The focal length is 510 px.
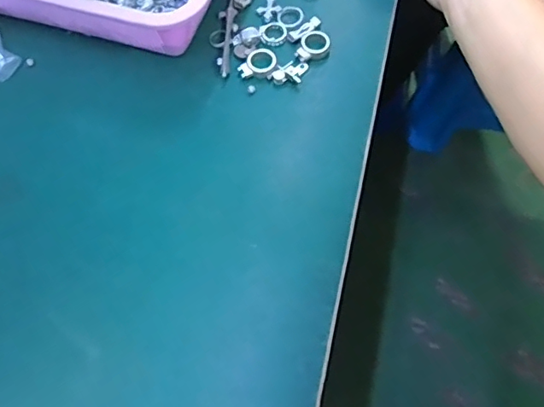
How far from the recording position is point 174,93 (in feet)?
1.41

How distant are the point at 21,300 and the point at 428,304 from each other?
0.86 m

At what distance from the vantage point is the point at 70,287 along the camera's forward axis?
370 mm

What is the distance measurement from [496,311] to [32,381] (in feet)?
3.08

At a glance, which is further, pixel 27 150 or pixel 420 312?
pixel 420 312

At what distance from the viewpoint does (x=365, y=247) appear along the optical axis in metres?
1.07

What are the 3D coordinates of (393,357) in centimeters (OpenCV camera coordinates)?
(22.9, 28.8, 102.2)

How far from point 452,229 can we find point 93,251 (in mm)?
884

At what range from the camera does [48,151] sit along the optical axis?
0.42 meters

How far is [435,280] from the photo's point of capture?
1.08m

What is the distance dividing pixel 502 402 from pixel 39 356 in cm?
91.2

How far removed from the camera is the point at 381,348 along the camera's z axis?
102.1 centimetres

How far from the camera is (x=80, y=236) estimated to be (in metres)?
0.39

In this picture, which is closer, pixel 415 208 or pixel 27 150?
pixel 27 150

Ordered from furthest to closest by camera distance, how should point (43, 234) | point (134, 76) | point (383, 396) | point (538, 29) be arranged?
point (383, 396)
point (134, 76)
point (43, 234)
point (538, 29)

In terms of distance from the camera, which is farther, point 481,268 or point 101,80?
point 481,268

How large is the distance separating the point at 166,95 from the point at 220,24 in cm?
9.2

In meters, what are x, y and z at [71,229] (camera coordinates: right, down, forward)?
(-0.154, 0.019, 0.389)

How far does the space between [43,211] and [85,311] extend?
0.295 feet

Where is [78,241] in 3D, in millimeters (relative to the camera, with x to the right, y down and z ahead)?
(-146, 28, 385)

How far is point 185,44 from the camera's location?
43.5 centimetres

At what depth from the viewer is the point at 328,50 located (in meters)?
0.44

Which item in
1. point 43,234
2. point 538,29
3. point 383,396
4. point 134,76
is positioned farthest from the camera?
point 383,396
